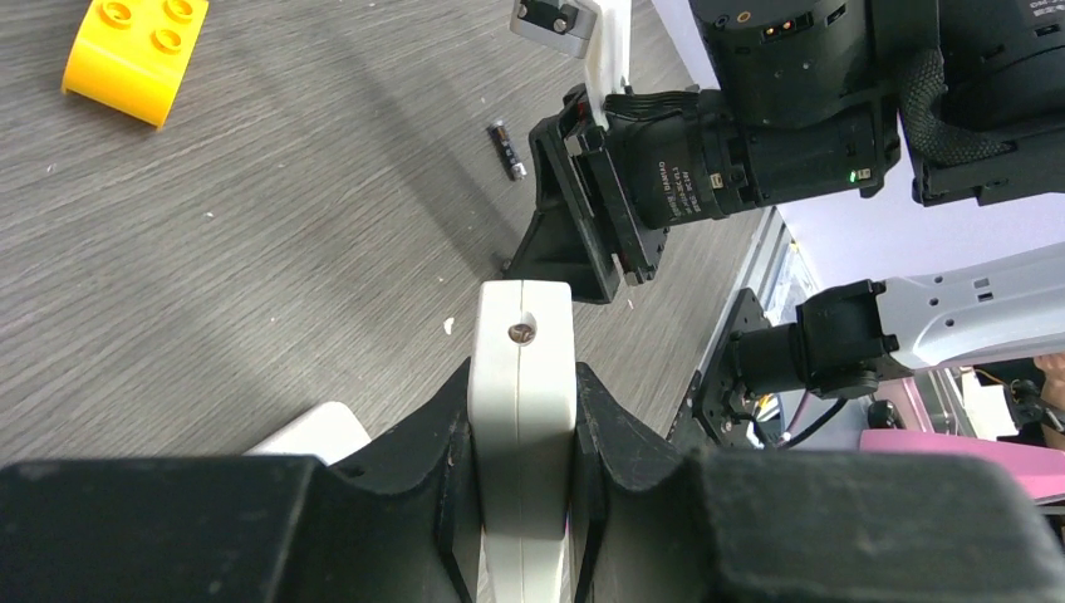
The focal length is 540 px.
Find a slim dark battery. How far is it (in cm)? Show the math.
Position in the image: (497, 131)
Edges: (493, 124), (520, 179)
Size in the image = sqrt((520 - 493)^2 + (179 - 124)^2) = 61 px
Actual size: about 4.3 cm
Distance from the camera = focal length * actual size / size in the image = 540 * 4.3 / 61 = 38.1 cm
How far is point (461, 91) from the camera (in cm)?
37.0
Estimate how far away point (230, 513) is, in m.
0.033
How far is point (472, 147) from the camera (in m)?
0.364
